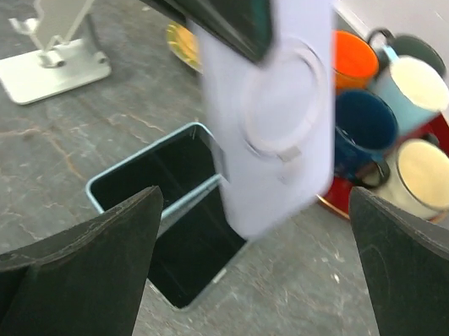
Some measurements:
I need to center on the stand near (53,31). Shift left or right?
Looks like left.
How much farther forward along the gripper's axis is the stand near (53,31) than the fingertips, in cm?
Approximately 23.1 cm.
